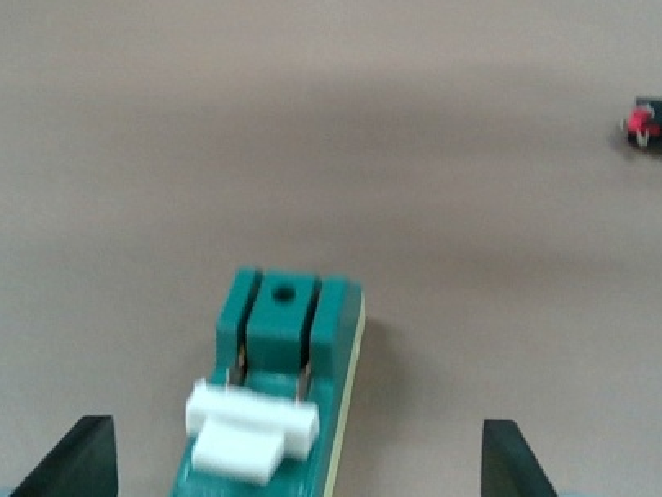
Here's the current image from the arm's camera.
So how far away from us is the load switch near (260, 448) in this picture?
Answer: 18.2cm
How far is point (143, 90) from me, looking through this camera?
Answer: 42.0cm
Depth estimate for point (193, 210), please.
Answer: 33.0cm
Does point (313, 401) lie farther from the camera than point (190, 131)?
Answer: no
